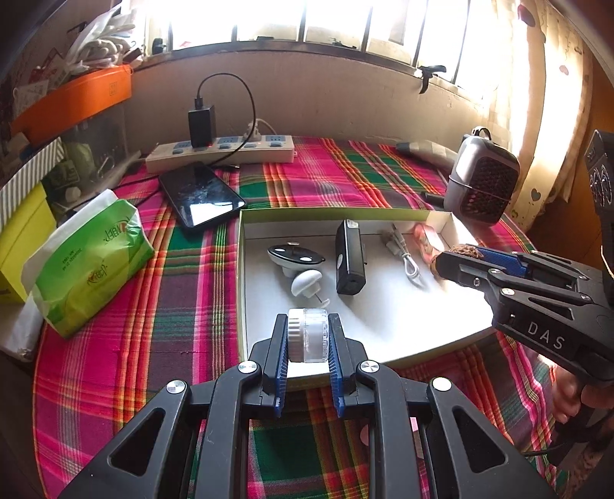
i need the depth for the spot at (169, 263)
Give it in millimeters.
198 mm
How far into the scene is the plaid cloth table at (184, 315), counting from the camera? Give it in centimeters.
16.6 cm
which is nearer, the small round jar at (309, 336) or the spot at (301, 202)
The small round jar at (309, 336)
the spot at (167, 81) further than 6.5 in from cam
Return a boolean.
True
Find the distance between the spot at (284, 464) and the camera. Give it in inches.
4.1 in
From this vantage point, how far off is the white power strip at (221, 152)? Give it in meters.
0.325 m
